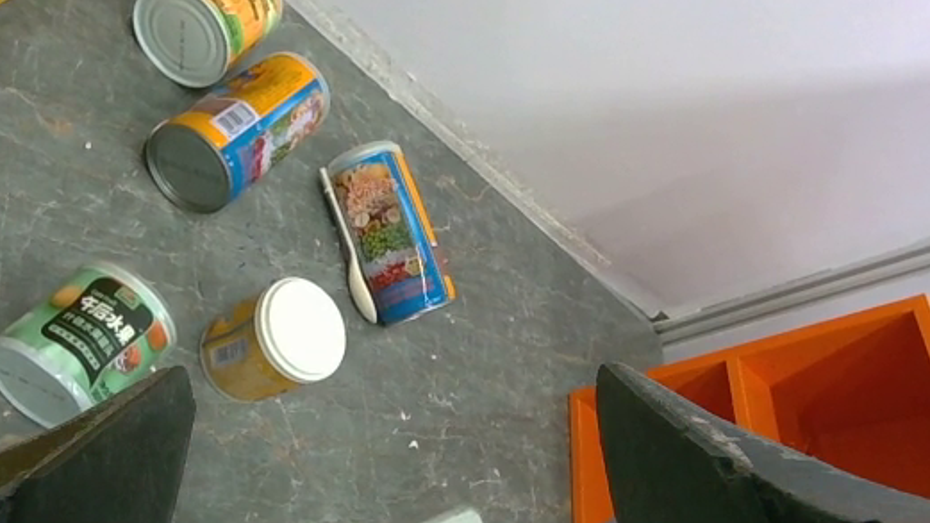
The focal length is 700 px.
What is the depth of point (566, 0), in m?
0.623
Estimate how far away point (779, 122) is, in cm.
71.6
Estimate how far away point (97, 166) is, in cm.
44.5
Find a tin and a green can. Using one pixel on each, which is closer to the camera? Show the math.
Tin: pixel (377, 193), depth ≈ 56.3 cm
Green can: pixel (99, 336), depth ≈ 34.1 cm
Depths: 34.1 < 56.3
Answer: green can
